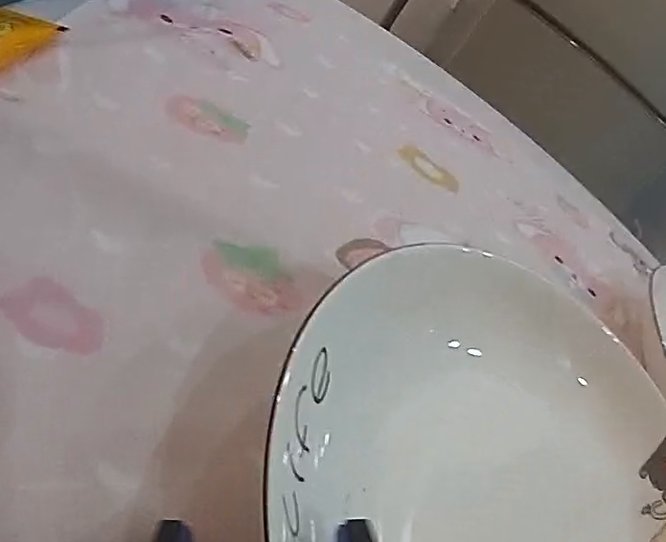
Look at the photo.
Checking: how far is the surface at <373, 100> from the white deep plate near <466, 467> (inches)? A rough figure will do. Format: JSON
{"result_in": 8}
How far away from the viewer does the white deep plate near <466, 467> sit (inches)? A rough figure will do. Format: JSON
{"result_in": 7}
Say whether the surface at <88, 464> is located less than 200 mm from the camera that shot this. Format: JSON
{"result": true}
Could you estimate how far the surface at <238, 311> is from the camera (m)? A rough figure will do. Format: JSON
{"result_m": 0.17}
